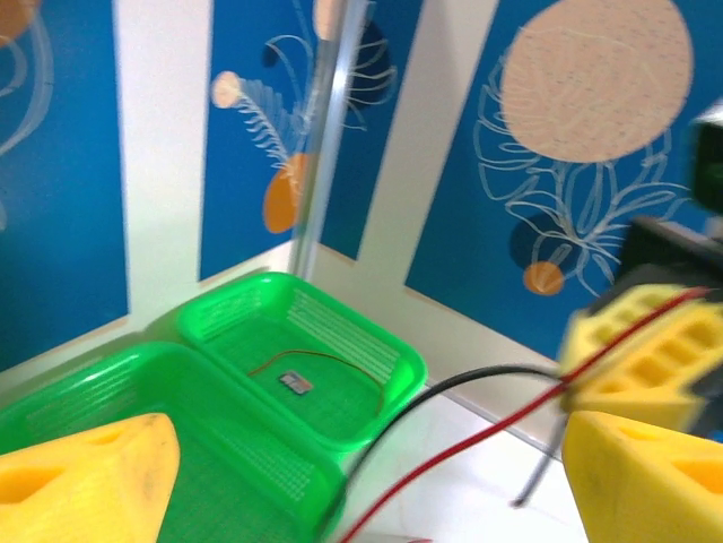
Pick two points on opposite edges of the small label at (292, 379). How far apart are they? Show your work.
Real size ≈ 5.2 cm
Edge pixels: (284, 373), (308, 391)
Size in the image = √((308 − 284)² + (391 − 373)²) = 30 px
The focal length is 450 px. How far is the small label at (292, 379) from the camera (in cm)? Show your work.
Distance from the camera = focal length × real size ÷ size in the image = 450 × 5.2 ÷ 30 = 78.0 cm
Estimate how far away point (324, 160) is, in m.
0.85
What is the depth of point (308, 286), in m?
0.84
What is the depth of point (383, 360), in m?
0.78
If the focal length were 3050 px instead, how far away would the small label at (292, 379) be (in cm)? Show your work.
Distance from the camera = focal length × real size ÷ size in the image = 3050 × 5.2 ÷ 30 = 528.7 cm
